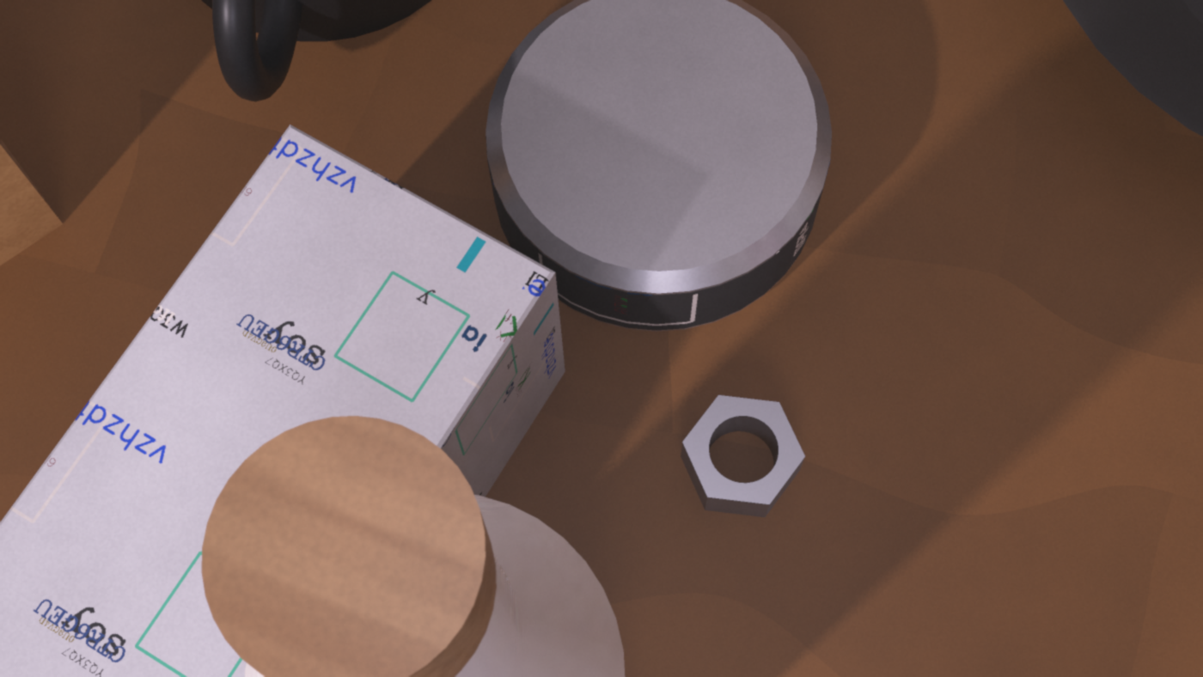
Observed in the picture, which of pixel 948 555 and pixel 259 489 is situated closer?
pixel 259 489

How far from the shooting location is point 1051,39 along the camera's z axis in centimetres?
45.8

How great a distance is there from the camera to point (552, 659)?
0.239 metres

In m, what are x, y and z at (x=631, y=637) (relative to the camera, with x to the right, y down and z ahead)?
(0.007, 0.072, 0.406)

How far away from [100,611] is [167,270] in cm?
12.4

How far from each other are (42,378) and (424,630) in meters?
0.282

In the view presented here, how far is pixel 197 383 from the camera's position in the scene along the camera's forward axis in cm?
35.4

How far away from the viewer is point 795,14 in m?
0.461

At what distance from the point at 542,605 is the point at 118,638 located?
133 millimetres

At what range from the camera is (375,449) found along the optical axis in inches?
7.17

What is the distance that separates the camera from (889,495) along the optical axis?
1.367ft

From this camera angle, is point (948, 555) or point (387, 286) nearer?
point (387, 286)

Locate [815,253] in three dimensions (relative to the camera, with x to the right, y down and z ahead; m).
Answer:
(0.056, -0.022, 0.438)

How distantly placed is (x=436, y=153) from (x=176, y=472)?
13.4cm

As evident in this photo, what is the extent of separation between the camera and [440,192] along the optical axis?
1.459ft

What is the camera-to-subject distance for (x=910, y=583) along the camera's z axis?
40.9 cm

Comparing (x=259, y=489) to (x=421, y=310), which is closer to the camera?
(x=259, y=489)
